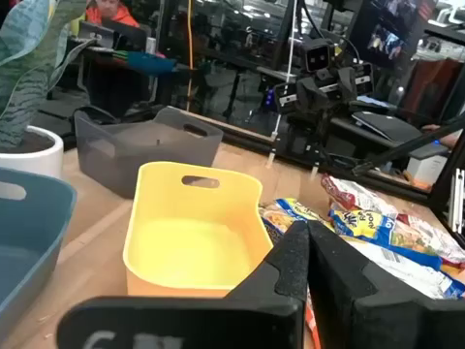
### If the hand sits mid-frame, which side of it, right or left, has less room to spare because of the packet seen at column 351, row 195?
Right.

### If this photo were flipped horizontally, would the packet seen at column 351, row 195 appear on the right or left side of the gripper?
Left.

